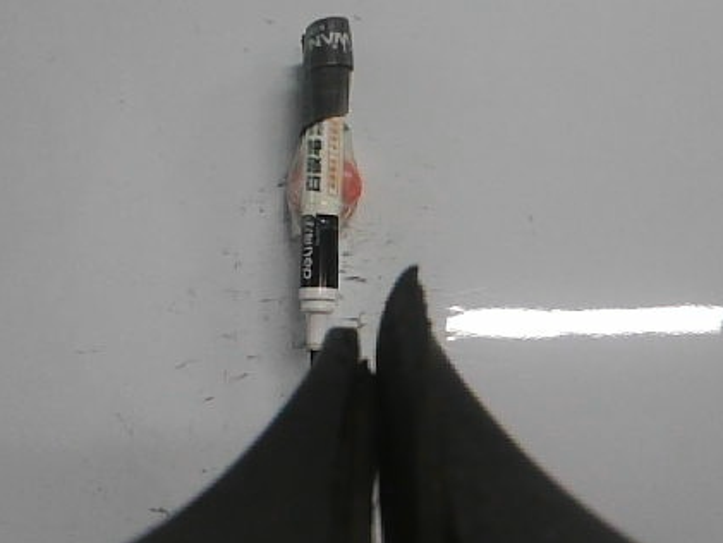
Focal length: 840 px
how far away is the spot at 461,236 from the spot at 54,459
Answer in cm.
=> Approximately 18.0 cm.
How far into the scene is the spot at 54,459, counting from the camera in cm?
=> It's 33.6 cm away.
Depth to the spot at 571,421, please. Answer in cm.
=> 33.2 cm, roughly.
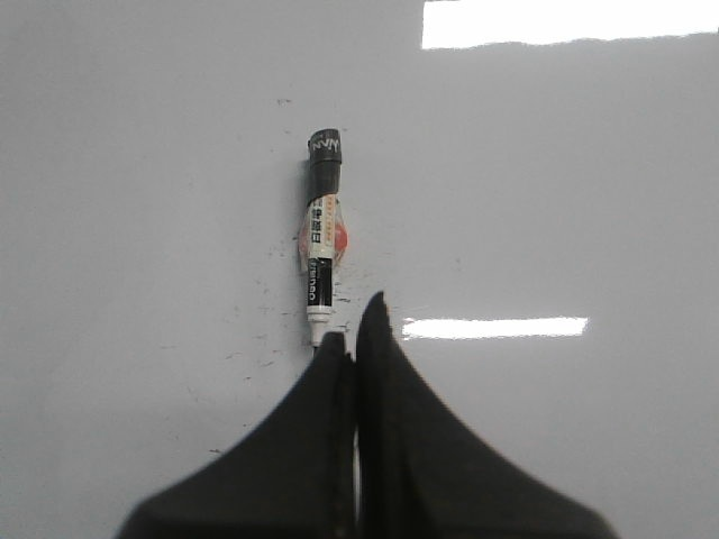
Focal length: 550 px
how far away is the spot at 71,248 from the spot at 698,184
Answer in cm.
=> Approximately 39.6 cm.
How far into the scene is the spot at 121,224, counting from the camera in cm?
=> It's 34.9 cm away.
Depth to the spot at 76,154, please. Answer in cm.
=> 35.8 cm, roughly.
